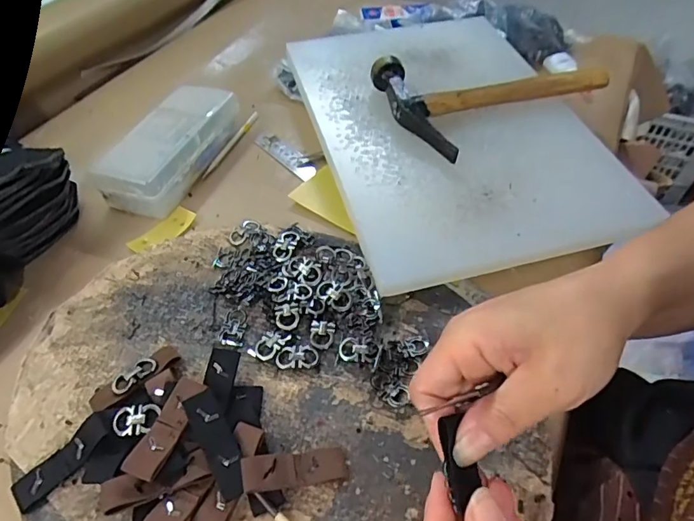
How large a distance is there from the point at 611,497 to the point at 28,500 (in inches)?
14.72

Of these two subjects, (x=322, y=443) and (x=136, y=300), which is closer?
(x=322, y=443)

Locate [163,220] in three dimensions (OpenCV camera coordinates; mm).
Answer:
(-177, -38, 465)

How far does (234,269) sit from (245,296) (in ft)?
0.112

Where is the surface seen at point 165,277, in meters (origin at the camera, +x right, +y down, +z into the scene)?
(-0.150, 0.014, 0.399)

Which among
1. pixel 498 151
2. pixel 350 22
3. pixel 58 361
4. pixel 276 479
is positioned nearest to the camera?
pixel 276 479

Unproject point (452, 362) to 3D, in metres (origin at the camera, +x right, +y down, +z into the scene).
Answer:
(0.050, 0.049, 0.231)

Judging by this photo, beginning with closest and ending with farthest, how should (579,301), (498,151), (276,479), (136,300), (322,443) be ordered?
(579,301)
(276,479)
(322,443)
(136,300)
(498,151)

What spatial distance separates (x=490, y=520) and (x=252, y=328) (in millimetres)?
215

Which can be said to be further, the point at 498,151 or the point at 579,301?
the point at 498,151

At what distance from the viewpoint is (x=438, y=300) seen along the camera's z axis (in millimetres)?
376

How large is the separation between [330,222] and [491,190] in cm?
14.8

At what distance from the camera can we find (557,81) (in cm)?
50.2

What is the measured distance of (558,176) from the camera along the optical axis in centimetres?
44.3

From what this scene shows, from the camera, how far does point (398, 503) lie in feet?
0.922

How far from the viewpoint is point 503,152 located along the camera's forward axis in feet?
1.477

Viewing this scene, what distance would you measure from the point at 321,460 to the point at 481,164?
29.1 centimetres

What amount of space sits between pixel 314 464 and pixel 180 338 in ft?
0.462

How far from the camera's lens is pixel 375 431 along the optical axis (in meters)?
0.310

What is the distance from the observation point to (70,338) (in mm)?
362

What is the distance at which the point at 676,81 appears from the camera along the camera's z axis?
1.446 meters

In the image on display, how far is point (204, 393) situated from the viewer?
29.9cm

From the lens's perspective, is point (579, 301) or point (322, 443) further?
point (322, 443)
